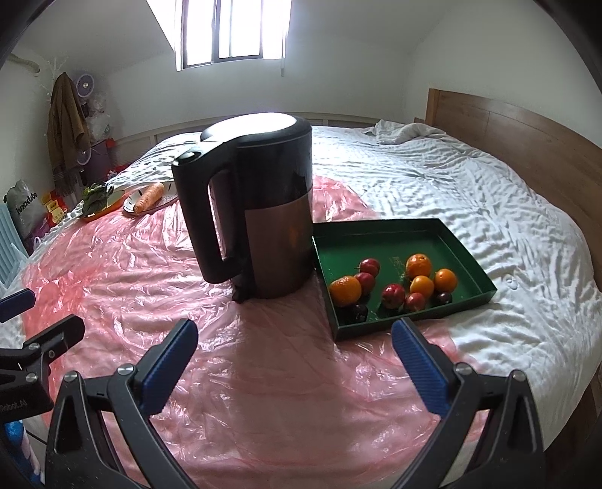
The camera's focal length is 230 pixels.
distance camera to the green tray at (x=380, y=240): 0.430 m
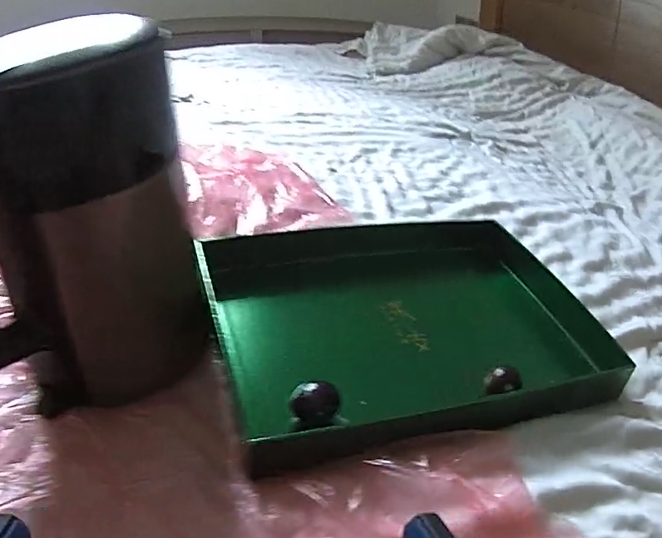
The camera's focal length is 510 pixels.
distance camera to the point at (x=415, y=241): 0.496 m
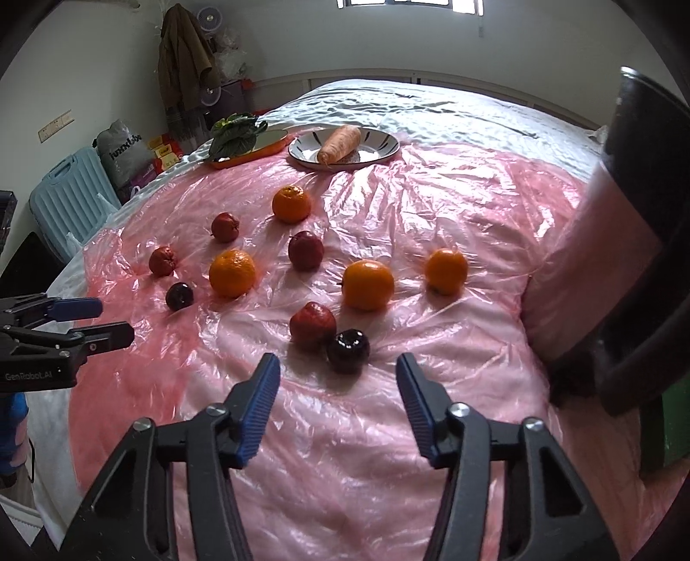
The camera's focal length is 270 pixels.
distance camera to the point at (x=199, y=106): 1.319 m
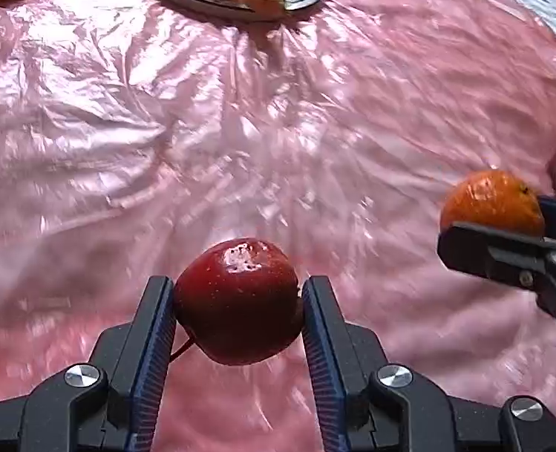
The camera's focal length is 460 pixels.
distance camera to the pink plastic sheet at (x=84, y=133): 0.210 m
